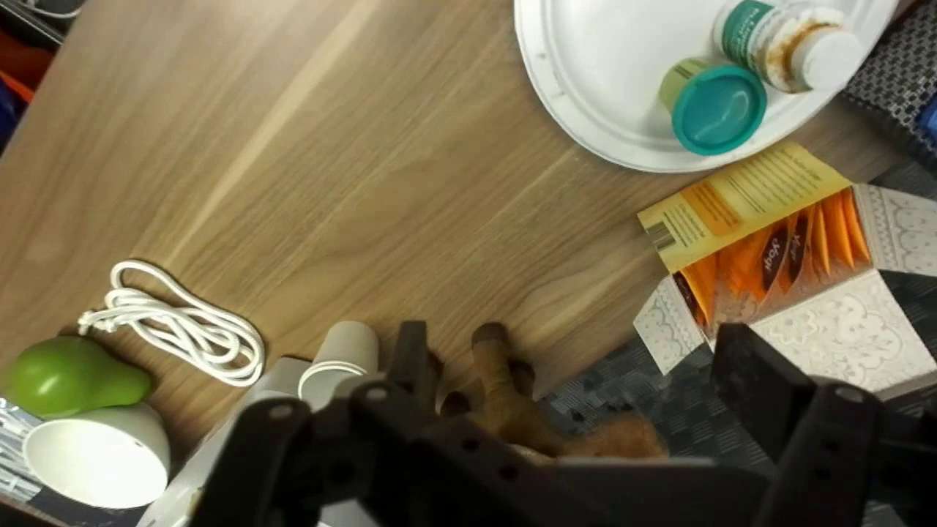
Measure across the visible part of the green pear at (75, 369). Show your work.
Actual size ≈ 6.6 cm
Edges: (69, 334), (83, 412)
Size in pixels = sqrt((83 - 69)^2 + (412 - 334)^2) = 79 px
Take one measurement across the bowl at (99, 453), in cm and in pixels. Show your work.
Actual size ≈ 12.2 cm
Edges: (30, 469), (170, 451)
Size in pixels = sqrt((170 - 30)^2 + (469 - 451)^2) = 141 px
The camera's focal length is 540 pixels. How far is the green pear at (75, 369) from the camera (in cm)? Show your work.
Distance from the camera = focal length * actual size / size in pixels = 540 * 6.6 / 79 = 45.1 cm
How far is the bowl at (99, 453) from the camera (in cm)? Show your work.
Distance from the camera = focal length * actual size / size in pixels = 540 * 12.2 / 141 = 46.7 cm
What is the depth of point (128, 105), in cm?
36.2
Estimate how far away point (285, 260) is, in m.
0.427
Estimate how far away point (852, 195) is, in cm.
30.9
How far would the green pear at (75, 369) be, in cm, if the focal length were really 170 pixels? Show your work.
Distance from the camera = focal length * actual size / size in pixels = 170 * 6.6 / 79 = 14.2 cm
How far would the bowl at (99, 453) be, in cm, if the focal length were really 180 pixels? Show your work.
Distance from the camera = focal length * actual size / size in pixels = 180 * 12.2 / 141 = 15.6 cm
